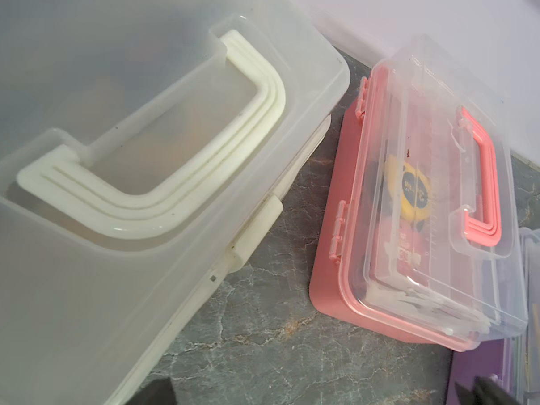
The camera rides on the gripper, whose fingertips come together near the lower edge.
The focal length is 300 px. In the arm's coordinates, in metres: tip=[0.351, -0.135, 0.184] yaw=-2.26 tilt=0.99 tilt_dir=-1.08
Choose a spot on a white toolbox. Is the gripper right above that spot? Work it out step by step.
White toolbox: pixel (67, 240)
Going straight down, the gripper lands at: (202, 379)
Error right in the image ≈ -0.081 m
Error up in the image ≈ 0.050 m
Image right, in the arm's axes = (cos(yaw), sin(yaw)) = (cos(-2.26), sin(-2.26)) = (-0.636, -0.772)
Image up, in the arm's axes = (-sin(yaw), cos(yaw)) = (0.772, -0.636)
Move = error right × image right + error up × image up = -0.081 × (-0.636, -0.772) + 0.050 × (0.772, -0.636) = (0.090, 0.031) m
Goal = tip + move = (0.351, -0.135) + (0.090, 0.031) = (0.441, -0.104) m
Length of the move = √(0.090² + 0.031²) = 0.095 m
Lined up (within 0.02 m)? 0.095 ≥ 0.02, so no
